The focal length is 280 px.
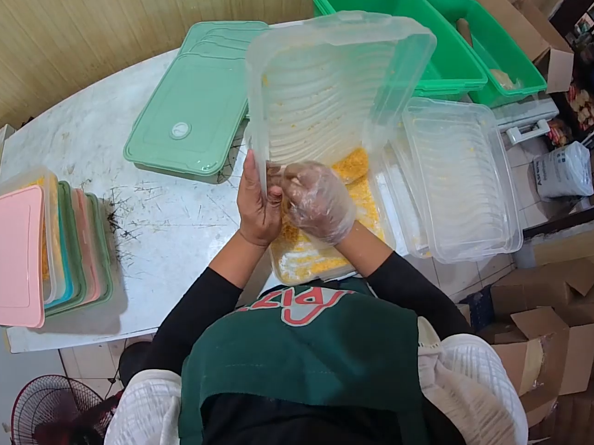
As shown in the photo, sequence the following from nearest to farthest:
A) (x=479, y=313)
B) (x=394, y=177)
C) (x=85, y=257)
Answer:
(x=85, y=257) < (x=394, y=177) < (x=479, y=313)

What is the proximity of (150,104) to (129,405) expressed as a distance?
0.553m

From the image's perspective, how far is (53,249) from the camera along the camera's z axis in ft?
0.939

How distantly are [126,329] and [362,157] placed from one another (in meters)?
0.553

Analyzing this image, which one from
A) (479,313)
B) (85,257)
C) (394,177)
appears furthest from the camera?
(479,313)

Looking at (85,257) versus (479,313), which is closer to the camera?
(85,257)

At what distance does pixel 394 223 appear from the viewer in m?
0.524

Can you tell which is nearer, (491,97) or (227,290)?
(227,290)

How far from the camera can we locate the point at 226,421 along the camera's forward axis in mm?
149

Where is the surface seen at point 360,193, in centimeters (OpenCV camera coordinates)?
(12.0, -5.5, 52.9)

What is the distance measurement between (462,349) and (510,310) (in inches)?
53.52

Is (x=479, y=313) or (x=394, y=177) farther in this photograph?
(x=479, y=313)

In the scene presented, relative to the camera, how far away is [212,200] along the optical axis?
509 millimetres

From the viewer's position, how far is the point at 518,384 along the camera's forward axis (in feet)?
2.082

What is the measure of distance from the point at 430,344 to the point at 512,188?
0.412 meters

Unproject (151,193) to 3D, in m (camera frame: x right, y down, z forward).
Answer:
(-0.286, -0.056, 0.500)

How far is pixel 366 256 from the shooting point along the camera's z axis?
395 millimetres

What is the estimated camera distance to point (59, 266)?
29.3 cm

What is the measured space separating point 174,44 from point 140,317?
2.571 ft

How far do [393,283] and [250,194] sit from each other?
9.37 inches

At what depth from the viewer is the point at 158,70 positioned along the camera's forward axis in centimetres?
56.3

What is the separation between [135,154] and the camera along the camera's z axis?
47.5cm

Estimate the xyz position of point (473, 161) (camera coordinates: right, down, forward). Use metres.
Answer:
(0.359, -0.123, 0.482)
